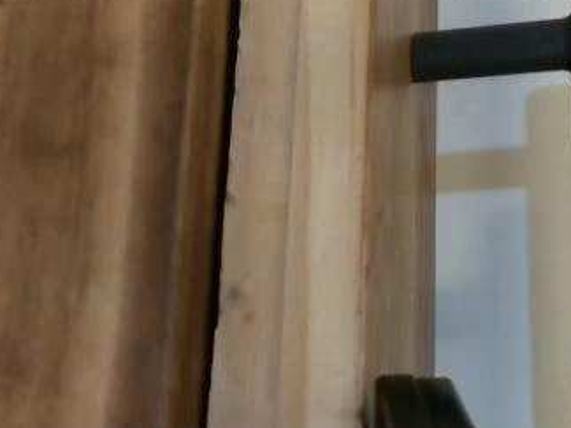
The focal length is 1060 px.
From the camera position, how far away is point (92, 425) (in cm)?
19.0

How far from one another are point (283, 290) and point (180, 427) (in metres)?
0.03

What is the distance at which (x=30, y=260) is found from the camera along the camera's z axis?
207 millimetres

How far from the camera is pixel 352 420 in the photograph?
0.17 m

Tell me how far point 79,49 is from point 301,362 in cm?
8.8

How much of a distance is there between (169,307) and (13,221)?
41 mm

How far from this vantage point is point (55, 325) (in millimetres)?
200

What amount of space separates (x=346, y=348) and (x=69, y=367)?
0.176 ft

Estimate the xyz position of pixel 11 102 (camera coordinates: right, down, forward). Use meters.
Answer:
(-0.058, -0.024, 0.224)

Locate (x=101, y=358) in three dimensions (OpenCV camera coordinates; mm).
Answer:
(-34, 27, 194)

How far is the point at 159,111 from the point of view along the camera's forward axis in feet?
0.69

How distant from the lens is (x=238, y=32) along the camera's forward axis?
8.22 inches

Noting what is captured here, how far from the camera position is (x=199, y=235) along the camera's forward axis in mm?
202

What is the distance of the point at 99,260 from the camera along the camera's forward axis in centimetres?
20.2

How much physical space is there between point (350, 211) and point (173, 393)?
0.05m

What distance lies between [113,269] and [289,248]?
37 mm

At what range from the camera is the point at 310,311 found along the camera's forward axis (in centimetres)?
18.1

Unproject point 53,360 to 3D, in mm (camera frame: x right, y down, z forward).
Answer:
(-44, 28, 197)
